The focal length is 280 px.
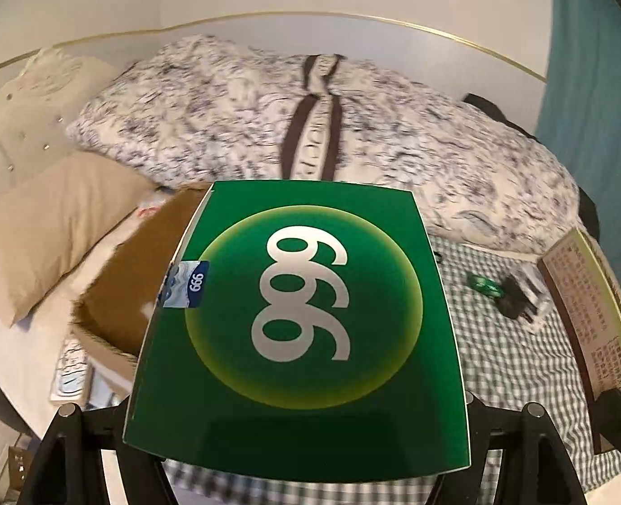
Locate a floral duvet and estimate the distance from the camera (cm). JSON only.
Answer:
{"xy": [312, 118], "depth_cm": 56.5}

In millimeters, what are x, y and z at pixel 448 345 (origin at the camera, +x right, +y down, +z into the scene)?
(36, 24, 63)

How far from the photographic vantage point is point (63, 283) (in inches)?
14.23

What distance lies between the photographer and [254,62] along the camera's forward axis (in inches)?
31.35

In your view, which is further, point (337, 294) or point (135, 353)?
point (135, 353)

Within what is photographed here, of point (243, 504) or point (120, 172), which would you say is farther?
point (120, 172)

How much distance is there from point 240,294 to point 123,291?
0.830 ft

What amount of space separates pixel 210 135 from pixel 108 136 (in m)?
0.280

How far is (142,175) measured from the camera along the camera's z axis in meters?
0.569

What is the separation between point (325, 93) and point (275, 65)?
0.999ft

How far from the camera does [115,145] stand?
51.6cm

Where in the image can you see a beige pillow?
(42, 231)

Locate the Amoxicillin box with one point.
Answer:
(591, 312)

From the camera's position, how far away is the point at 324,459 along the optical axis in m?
0.045

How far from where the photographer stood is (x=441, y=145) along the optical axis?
22.75 inches

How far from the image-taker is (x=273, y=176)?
1.862ft

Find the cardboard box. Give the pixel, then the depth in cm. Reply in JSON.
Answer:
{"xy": [132, 285], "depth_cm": 26.1}

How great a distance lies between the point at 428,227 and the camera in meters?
0.550

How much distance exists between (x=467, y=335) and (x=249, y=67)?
78.0 cm

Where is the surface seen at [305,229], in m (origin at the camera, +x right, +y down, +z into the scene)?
(-0.001, -0.007, 0.086)

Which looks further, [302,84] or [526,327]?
[302,84]
